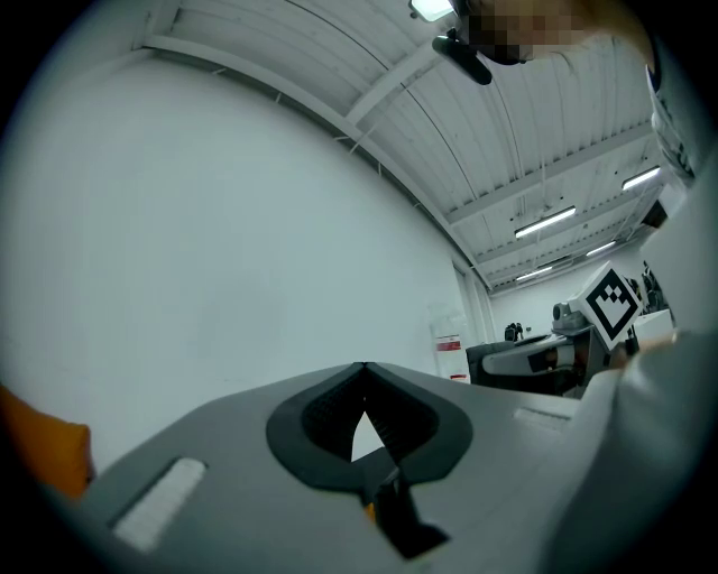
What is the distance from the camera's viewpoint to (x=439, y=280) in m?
1.582

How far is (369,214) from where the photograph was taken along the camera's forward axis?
104.2 cm

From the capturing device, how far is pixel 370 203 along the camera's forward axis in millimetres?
1106

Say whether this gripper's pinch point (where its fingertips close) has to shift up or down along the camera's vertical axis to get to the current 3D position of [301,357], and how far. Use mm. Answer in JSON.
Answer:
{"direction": "down", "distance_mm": 168}

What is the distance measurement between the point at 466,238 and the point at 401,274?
2.335 meters

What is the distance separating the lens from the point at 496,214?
2.050 m

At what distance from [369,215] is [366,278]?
468 mm

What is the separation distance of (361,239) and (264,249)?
525 mm

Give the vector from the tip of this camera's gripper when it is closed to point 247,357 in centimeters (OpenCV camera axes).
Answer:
(-30.7, 13.6, 27.1)

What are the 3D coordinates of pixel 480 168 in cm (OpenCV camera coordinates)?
(131.9, -128.7, 140.4)

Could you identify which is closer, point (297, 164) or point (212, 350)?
point (212, 350)

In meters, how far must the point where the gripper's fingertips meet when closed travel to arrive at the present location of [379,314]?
0.707

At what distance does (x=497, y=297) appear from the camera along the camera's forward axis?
516.8 cm

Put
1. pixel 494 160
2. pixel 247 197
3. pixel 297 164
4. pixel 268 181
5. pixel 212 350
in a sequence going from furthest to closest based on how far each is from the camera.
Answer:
pixel 494 160
pixel 297 164
pixel 268 181
pixel 247 197
pixel 212 350

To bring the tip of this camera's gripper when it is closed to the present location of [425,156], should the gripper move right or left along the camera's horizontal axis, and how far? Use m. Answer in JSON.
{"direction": "right", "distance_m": 0.627}

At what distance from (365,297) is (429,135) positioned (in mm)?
1563

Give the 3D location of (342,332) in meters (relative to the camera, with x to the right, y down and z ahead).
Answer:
(-0.067, 0.177, 0.626)

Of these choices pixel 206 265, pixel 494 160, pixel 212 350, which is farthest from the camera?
pixel 494 160

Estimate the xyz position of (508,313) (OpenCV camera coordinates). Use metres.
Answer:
(5.202, 0.969, 4.790)

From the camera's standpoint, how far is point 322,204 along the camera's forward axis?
30.16 inches

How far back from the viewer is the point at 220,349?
1.119ft

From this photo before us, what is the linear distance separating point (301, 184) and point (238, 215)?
36.6cm

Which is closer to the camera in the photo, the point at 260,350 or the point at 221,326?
the point at 221,326

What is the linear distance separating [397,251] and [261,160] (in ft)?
3.095

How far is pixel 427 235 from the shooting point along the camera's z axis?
1.785 meters

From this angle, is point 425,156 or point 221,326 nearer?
point 221,326

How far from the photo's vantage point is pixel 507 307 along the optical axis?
191.45 inches
